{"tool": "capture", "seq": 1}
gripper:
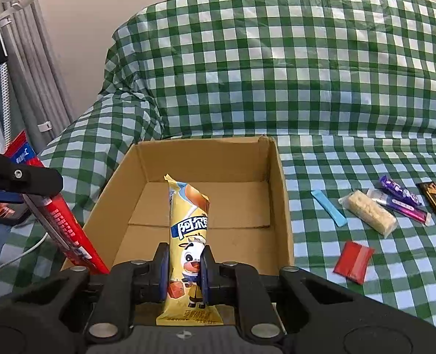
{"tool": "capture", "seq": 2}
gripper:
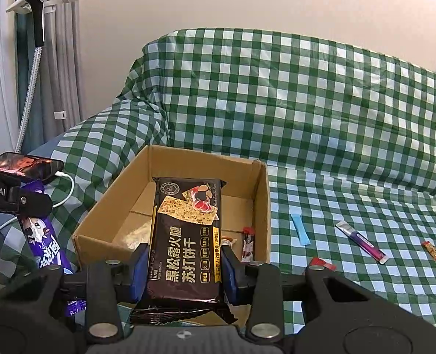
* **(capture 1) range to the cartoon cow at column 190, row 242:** 129 millimetres
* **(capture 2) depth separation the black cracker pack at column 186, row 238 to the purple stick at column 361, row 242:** 445 millimetres
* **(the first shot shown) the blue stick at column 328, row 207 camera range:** 530 millimetres
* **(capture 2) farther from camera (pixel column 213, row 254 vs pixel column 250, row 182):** pixel column 250, row 182
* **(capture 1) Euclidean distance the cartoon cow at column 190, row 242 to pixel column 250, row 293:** 58 millimetres
